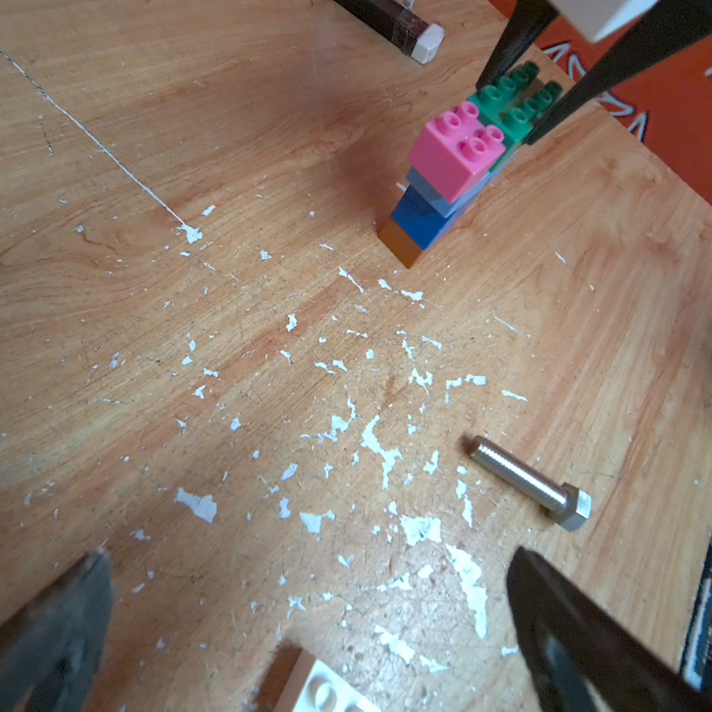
Q1. Cropping away the upper part of the picture bit by bit, which of the pink brick located at (458, 146) or the bolt located at (565, 500) is the last to remain?
A1. The bolt.

Q2. From the middle of the image, which direction, right or left, should a sideways sweep go so that it reaches the border having never met the bolt located at (565, 500)?
A2. Left.

Q3. Which side of the photo, top or bottom, should a crop start from so that the pink brick located at (458, 146) disappears before the bolt located at (565, 500)?
A3. Top.

Q4. Is the bolt located at (565, 500) the wrong answer to 'which is more to the right in this image, the bolt located at (565, 500) or the pink brick located at (458, 146)?'
A4. No.

